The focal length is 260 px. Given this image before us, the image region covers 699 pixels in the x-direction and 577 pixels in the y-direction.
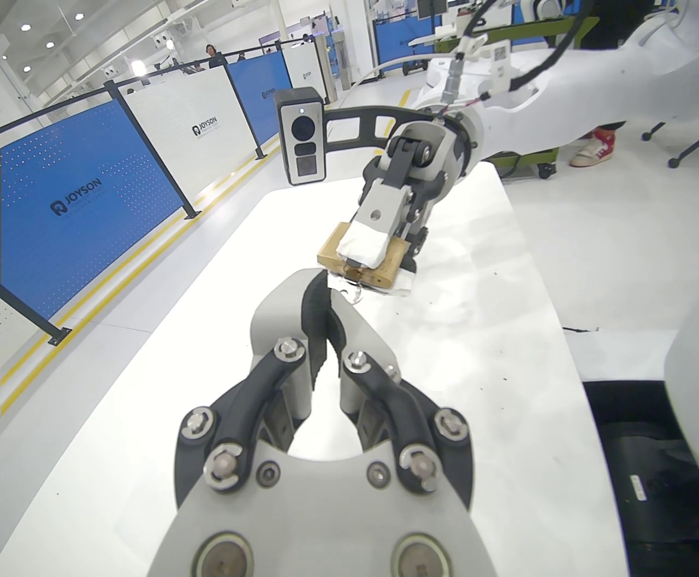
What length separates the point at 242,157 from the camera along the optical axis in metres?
3.08

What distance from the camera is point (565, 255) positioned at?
1.10m

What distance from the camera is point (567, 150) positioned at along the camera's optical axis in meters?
1.68

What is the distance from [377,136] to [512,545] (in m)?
0.34

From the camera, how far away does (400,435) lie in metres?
0.06

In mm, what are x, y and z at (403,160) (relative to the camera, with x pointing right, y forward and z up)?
(40, 141, 72)

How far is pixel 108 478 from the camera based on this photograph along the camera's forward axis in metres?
0.28

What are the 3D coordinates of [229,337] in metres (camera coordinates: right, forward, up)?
(-0.153, 0.393, -0.070)

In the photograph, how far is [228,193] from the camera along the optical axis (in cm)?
272.3

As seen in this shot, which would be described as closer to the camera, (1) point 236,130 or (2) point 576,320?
(2) point 576,320

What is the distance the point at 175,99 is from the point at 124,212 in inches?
46.60

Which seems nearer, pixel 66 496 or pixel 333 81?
pixel 66 496

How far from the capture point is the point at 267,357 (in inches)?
3.31

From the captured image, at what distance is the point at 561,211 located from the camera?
129.9 centimetres

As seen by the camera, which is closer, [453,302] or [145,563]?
[145,563]

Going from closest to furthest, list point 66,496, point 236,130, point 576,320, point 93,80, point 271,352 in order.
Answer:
1. point 271,352
2. point 66,496
3. point 576,320
4. point 236,130
5. point 93,80

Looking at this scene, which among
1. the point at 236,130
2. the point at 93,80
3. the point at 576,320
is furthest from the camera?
the point at 93,80

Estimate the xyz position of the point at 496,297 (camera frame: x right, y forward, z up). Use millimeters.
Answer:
(211, 326, -8)

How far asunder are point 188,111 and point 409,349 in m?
3.09

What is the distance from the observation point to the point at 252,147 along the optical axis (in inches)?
126.43

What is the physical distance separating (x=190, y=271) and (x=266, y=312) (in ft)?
6.42

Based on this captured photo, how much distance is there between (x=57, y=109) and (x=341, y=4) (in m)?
5.00

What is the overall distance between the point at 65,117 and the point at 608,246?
3.22m
